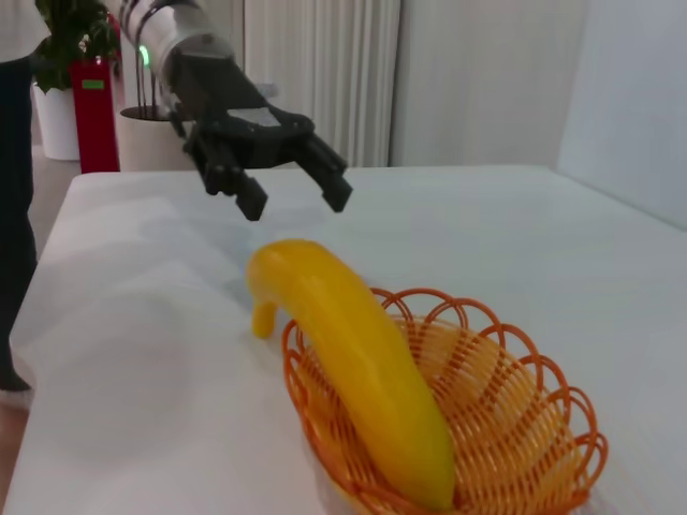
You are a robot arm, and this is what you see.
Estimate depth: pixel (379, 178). Close to 80.0 cm.
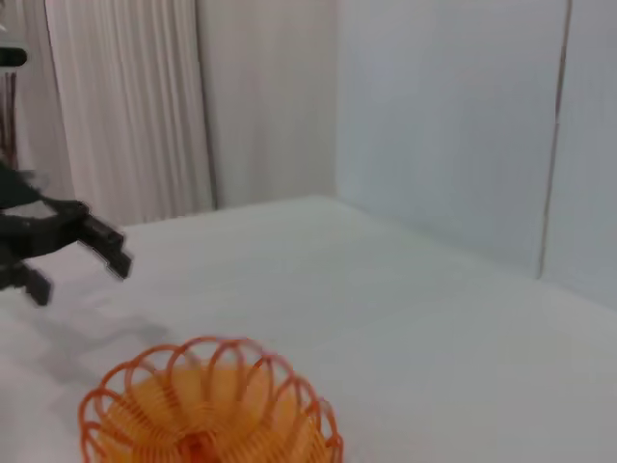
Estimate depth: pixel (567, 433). Close to 35.8 cm.
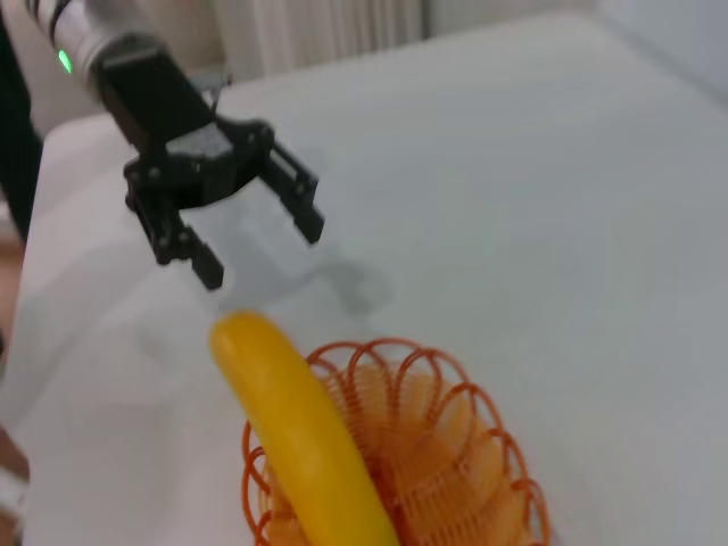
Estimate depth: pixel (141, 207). Close to 36.4 cm.
